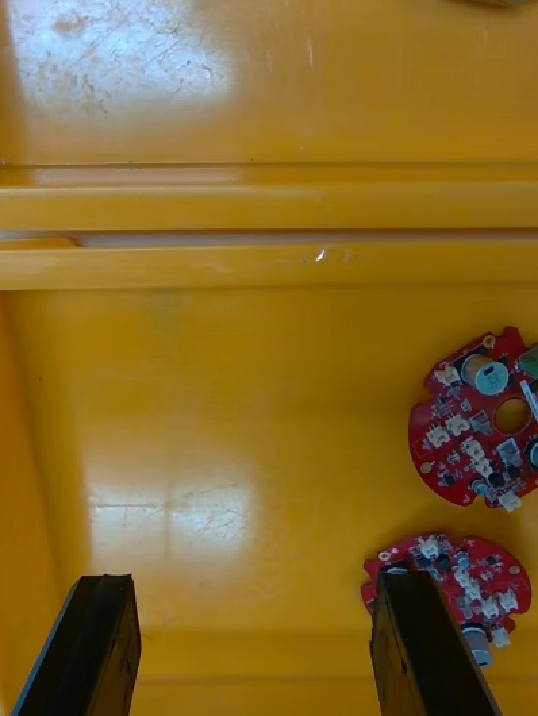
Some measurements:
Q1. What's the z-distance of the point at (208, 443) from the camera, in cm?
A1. 28.1

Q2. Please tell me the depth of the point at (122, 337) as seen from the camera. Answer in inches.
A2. 10.2

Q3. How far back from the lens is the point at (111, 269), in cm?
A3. 18.3

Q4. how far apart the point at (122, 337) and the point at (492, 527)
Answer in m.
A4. 0.227

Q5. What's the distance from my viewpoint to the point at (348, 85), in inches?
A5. 8.6

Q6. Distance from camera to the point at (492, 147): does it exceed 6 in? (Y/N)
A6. Y

